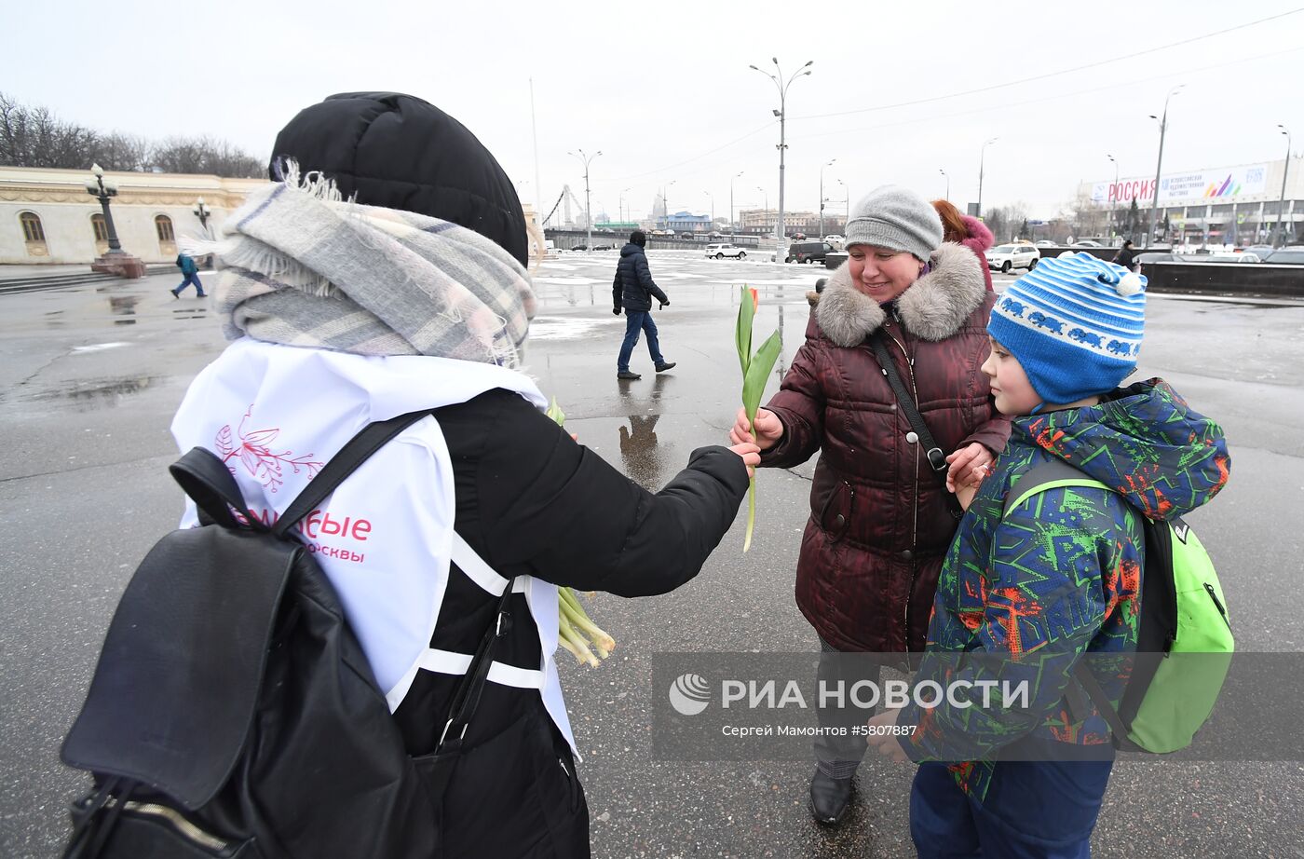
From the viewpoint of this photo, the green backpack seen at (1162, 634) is 1.11 m away.
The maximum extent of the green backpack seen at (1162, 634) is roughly 0.41 m.
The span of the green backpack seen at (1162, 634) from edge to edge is 0.22 m.
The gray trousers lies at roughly 1.77 m from the camera.
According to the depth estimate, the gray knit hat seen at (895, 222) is 1.62 m from the camera.
